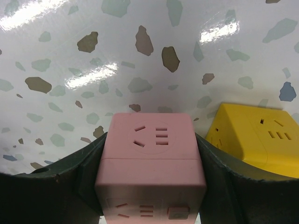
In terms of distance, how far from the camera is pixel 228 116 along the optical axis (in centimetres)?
14.4

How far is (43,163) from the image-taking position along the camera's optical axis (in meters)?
0.227

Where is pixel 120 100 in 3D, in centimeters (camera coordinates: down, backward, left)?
(-1.3, -16.3, 2.9)

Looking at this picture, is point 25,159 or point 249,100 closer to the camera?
point 249,100

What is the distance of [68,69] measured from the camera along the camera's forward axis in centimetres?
14.5

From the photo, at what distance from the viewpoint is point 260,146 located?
123 millimetres

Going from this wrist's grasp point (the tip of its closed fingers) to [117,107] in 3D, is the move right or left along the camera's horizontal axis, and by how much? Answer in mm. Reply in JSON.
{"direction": "left", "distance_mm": 31}

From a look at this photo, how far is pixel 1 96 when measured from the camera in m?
0.163

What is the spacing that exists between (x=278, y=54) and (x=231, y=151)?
7.8cm

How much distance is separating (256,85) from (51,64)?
0.541 feet

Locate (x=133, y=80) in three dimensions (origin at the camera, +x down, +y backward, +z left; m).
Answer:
(-0.028, -0.149, 0.016)

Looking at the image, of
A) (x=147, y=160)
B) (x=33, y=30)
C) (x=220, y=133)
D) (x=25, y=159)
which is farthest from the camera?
(x=25, y=159)

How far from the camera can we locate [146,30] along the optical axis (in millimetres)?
125

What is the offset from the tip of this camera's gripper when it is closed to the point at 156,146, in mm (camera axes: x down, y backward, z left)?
(1, 38, -3)

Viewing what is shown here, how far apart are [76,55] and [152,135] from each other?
0.083 m

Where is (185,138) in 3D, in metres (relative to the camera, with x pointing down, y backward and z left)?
(0.015, -0.117, -0.021)

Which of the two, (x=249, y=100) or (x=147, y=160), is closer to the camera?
(x=147, y=160)

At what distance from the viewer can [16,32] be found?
12.8cm

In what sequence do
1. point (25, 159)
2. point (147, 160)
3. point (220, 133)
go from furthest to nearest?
point (25, 159) → point (220, 133) → point (147, 160)

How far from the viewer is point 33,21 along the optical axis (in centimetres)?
12.3

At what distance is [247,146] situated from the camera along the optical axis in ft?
0.395

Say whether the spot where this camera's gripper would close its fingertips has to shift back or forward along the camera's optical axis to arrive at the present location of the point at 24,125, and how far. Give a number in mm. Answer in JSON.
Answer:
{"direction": "forward", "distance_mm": 36}

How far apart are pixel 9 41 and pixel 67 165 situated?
113 mm

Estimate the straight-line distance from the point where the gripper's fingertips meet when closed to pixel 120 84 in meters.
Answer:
0.050

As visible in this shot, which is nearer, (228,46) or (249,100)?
(228,46)

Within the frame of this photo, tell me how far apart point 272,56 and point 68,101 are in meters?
0.170

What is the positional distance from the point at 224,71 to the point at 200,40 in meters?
0.032
